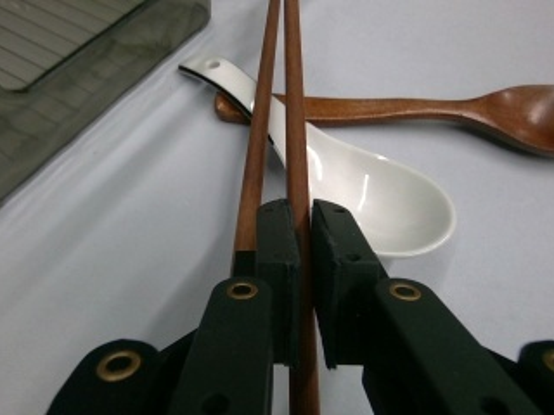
<question>How far is pixel (442, 142) from where the picture was taken? Roughly is fine.</question>
<answer>0.17 m</answer>
<question>How far is pixel (476, 249) to pixel (317, 80)? Roughly is fine.</question>
<answer>0.10 m</answer>
<question>I'm trying to figure out if pixel (18, 18) or pixel (525, 49) is closer to the camera. Which?</question>
<answer>pixel (18, 18)</answer>
<question>Find the distance between pixel (475, 391) and the camera. Roughly is fine.</question>
<answer>0.05 m</answer>
<question>When you look at this picture and think about how far things are from the camera, which would you say is nearer, pixel (476, 249) or pixel (317, 80)?</question>
<answer>pixel (476, 249)</answer>
